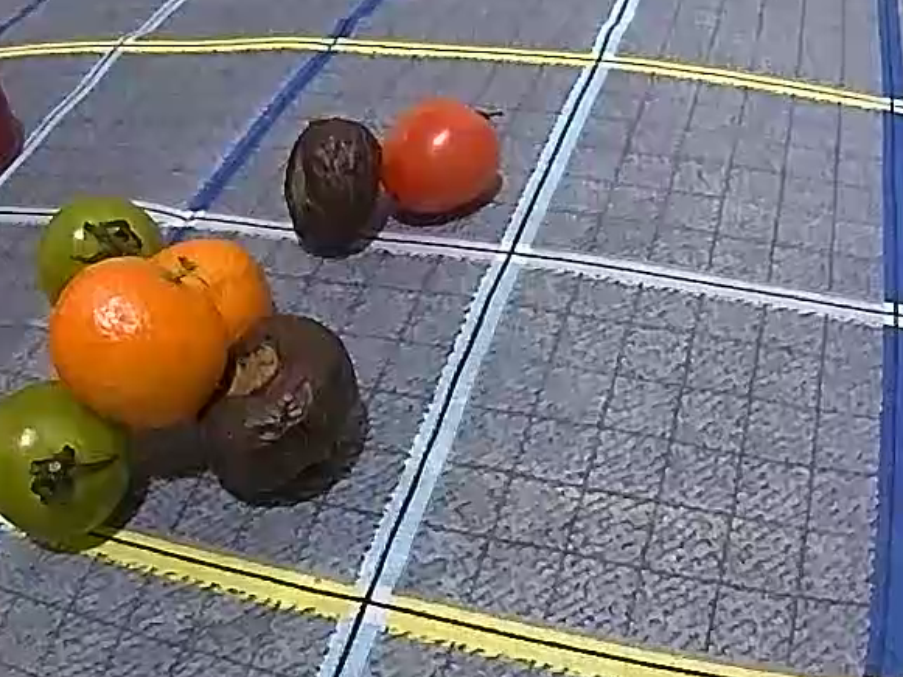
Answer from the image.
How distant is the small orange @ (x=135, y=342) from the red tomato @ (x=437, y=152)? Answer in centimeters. 10.7
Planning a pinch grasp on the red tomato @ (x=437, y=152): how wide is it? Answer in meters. 0.032
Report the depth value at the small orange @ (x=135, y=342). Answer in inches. 6.9
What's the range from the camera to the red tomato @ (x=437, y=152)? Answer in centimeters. 24.7
